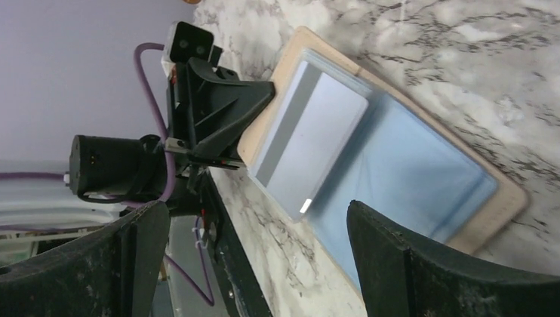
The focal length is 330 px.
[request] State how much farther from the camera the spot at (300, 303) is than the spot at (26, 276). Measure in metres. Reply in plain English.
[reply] 0.222 m, approximately.
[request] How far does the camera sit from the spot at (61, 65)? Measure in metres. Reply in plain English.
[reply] Looks like 0.622 m.
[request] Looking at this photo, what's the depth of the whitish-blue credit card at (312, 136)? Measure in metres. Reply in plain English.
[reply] The whitish-blue credit card at (312, 136) sits about 0.192 m away.
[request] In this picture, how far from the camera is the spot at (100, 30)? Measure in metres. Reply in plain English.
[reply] About 0.621 m from the camera.
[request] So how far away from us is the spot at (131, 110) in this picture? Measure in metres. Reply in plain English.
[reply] I'd say 0.723 m.
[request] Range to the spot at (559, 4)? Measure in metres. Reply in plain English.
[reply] It's 0.118 m away.
